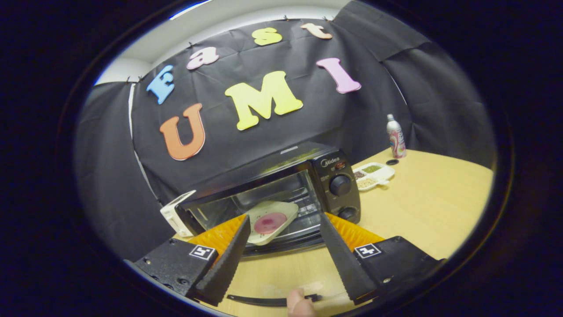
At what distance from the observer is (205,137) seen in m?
0.669

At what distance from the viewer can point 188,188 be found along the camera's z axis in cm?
67.3

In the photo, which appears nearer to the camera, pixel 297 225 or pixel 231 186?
pixel 231 186

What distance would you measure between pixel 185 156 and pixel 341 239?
827 millimetres

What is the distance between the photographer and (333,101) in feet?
2.238

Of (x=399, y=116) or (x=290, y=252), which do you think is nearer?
(x=290, y=252)

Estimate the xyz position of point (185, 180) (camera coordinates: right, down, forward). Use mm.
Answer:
(-557, 122, 667)

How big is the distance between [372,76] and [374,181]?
2.705 ft

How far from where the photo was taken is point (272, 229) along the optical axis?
287 mm

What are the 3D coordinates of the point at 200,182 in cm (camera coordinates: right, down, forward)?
(-45.2, 13.4, 68.2)

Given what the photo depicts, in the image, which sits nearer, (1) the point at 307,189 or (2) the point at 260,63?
(1) the point at 307,189

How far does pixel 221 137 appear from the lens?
0.679 metres

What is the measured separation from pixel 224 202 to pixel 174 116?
68.5cm

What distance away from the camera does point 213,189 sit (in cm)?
27.3

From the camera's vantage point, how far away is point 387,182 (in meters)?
0.360

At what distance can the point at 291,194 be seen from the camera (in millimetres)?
443

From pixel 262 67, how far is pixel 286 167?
0.770 meters
